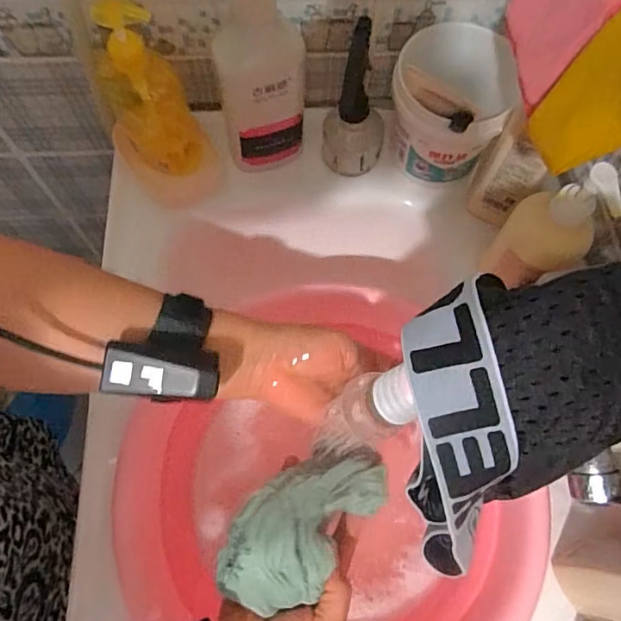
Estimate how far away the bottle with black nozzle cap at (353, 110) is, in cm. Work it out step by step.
Edge pixels: (361, 15), (351, 177)
Physical size ≈ 17.1 cm
Size in pixels = sqrt((361 - 351)^2 + (177 - 15)^2) = 162 px
Focal length ≈ 500 px
Depth = focal length * physical size / size in pixels = 500 * 17.1 / 162 = 52.8 cm
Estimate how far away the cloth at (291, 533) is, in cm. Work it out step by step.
Edge pixels: (367, 448), (255, 615)
Physical size ≈ 14.7 cm
Size in pixels = sqrt((367 - 255)^2 + (615 - 448)^2) = 201 px
Depth = focal length * physical size / size in pixels = 500 * 14.7 / 201 = 36.6 cm
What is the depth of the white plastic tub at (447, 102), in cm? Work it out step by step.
Edge pixels: (454, 21), (454, 181)
Physical size ≈ 16.6 cm
Size in pixels = 181 - 21 = 160 px
Depth = focal length * physical size / size in pixels = 500 * 16.6 / 160 = 51.9 cm
